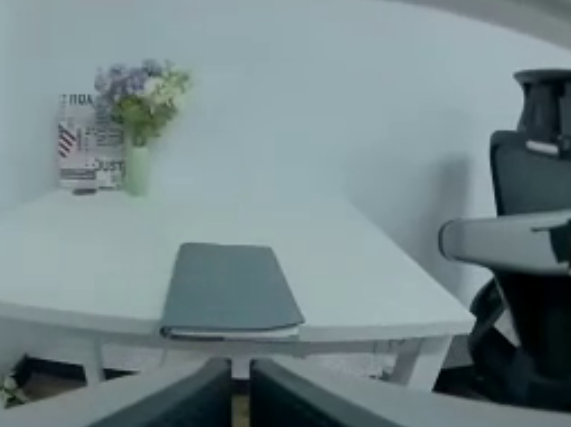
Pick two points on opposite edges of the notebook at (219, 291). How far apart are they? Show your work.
Physical size: about 15.1 cm
Edges: (169, 291), (288, 291)
Size in pixels = 288 - 169 = 119 px
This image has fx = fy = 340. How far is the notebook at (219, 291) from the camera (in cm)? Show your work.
Depth = focal length * physical size / size in pixels = 340 * 15.1 / 119 = 43.1 cm
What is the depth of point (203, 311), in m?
0.37
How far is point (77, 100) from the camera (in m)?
0.82
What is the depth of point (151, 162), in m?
0.91
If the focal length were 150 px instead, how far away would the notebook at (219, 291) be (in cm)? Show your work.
Depth = focal length * physical size / size in pixels = 150 * 15.1 / 119 = 19.0 cm
